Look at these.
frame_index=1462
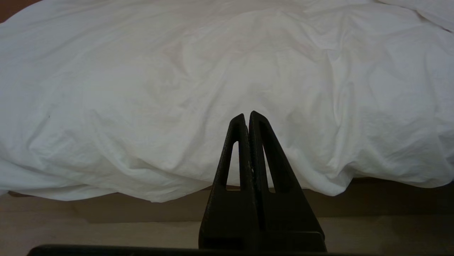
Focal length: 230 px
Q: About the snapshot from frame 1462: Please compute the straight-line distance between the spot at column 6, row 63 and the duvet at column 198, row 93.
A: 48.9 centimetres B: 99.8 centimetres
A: A
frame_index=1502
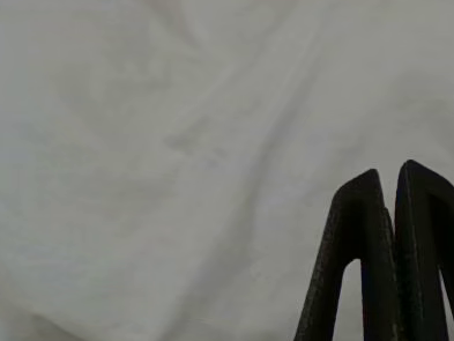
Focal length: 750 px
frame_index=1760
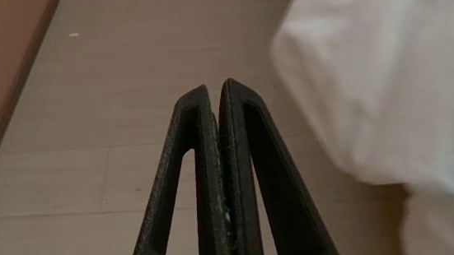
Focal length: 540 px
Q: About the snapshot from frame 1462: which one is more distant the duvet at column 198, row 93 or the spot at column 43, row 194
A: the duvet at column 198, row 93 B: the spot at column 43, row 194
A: B
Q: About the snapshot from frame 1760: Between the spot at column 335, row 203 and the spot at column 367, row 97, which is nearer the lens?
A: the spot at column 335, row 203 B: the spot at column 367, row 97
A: B
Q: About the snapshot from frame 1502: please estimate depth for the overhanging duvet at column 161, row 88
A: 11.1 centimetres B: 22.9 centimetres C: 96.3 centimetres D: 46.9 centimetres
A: D
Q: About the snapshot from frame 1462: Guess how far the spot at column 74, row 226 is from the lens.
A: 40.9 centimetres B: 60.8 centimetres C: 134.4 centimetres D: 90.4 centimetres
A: D
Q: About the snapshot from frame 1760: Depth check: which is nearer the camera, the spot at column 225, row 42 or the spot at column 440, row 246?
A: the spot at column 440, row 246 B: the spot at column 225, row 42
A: A
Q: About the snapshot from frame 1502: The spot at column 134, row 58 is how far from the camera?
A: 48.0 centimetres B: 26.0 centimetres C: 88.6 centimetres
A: A
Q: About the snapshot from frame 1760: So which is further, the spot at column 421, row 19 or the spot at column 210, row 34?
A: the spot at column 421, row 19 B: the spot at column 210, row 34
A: B
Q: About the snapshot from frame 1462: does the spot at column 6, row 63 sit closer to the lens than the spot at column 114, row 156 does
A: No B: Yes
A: A
